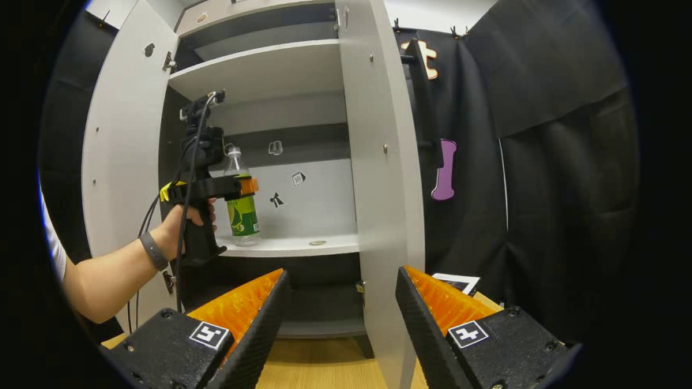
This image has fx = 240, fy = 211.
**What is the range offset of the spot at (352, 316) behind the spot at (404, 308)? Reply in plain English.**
Depth difference is 351 millimeters.

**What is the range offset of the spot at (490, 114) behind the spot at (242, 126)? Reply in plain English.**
Depth difference is 220 millimeters.

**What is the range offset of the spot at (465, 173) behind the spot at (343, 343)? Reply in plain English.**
Depth difference is 486 millimeters.

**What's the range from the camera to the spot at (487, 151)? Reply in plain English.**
Roughly 947 millimeters.

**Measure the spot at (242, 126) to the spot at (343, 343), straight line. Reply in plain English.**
Around 791 millimeters, point to point.

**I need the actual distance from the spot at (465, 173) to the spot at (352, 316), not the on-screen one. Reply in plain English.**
They're about 810 millimeters apart.

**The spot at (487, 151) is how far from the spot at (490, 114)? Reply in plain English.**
Roughly 226 millimeters in a straight line.

